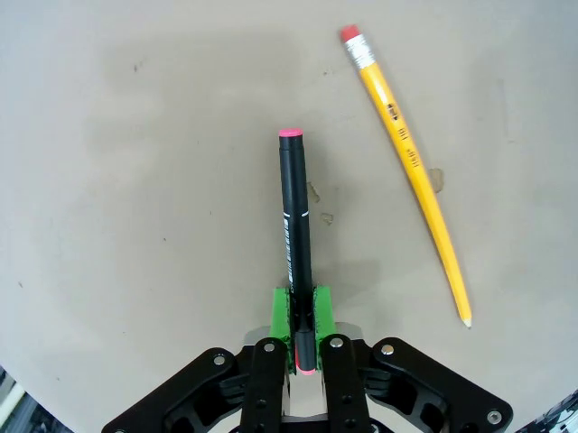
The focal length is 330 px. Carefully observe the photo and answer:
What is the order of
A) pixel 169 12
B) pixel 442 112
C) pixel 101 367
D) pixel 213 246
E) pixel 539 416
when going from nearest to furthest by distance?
1. pixel 169 12
2. pixel 442 112
3. pixel 213 246
4. pixel 101 367
5. pixel 539 416

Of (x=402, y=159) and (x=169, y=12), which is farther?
(x=402, y=159)

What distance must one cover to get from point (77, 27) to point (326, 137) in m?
0.123

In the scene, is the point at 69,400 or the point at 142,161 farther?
the point at 69,400

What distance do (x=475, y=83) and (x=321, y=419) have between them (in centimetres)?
14.6

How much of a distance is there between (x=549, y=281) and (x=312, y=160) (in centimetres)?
18.9

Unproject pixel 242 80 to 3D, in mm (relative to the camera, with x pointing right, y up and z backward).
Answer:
(-18, 56, -121)

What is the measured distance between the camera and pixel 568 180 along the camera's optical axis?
144 mm

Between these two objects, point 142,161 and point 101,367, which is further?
point 101,367

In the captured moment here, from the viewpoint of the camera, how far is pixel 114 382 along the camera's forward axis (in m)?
0.193

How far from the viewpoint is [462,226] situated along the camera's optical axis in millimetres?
152

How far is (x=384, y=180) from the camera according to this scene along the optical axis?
0.141 metres

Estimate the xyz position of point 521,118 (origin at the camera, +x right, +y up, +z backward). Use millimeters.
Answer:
(117, 51, -129)

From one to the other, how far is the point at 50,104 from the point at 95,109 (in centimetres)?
2.7

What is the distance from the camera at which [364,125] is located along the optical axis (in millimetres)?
130

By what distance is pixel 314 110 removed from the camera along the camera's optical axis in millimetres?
127

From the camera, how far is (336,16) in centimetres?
11.1

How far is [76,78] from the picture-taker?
114mm

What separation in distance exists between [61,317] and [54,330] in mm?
18

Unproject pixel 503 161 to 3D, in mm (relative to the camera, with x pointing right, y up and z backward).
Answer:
(108, 30, -138)

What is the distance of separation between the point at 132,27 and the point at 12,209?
0.121 metres

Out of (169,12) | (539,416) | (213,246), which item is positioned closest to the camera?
(169,12)

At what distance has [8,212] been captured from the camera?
5.41 inches
